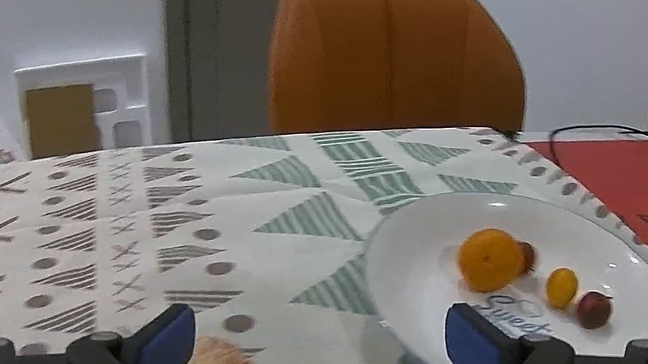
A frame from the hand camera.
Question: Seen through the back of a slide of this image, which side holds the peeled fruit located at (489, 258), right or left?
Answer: left

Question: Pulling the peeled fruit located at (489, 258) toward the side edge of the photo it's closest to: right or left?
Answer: right

